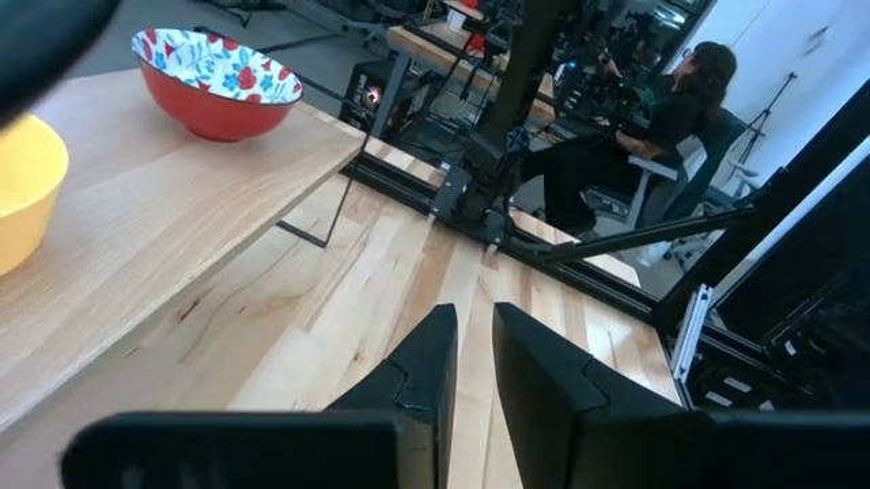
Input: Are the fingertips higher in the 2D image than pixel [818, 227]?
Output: no
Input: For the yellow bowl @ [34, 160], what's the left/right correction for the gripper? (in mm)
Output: 203 millimeters to the left
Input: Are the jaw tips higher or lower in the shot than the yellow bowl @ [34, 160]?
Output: lower
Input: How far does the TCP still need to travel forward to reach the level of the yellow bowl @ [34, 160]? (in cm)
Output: about 11.3 centimeters
